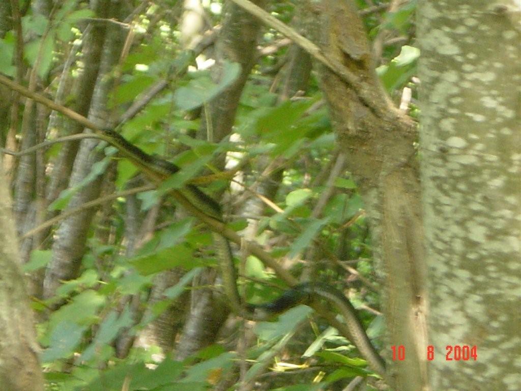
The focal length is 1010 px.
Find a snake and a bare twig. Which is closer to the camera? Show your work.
Snake: at (227, 258), depth ≈ 187.6 cm
Bare twig: at (86, 207), depth ≈ 166.8 cm
Depths: 166.8 < 187.6
Closer: bare twig
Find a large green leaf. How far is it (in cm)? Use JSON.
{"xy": [166, 260], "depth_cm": 172.3}
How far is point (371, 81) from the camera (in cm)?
150.3
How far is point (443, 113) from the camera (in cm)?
125.9
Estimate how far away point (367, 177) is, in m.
1.50
